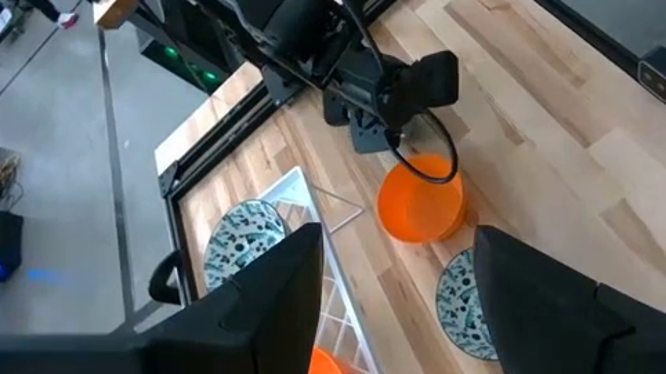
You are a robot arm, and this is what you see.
Operator: how far away is the point at (510, 134) from the camera in this shot
Give it in centimetres.
Robot: 56.9
Operator: how far away is the point at (607, 323) from the camera in this shot
Give it in centimetres.
Robot: 6.0
Operator: how far away is the point at (460, 35) from the camera in this shot
Give it in centimetres.
Robot: 66.9
Operator: how far away is the point at (39, 320) from the camera in this shot
Give it in centimetres.
Robot: 262.8
Operator: how far away is the point at (195, 318) from the camera in this shot
Give it in centimetres.
Robot: 6.3
Operator: how far away is the point at (148, 100) from the camera in this shot
Give it in centimetres.
Robot: 279.8
Operator: Find the depth of the point at (581, 108). Give it in centimetres.
Robot: 52.6
Operator: Q: distance between the point at (39, 320) and the point at (195, 318)? Give it in centimetres.
Robot: 311.6
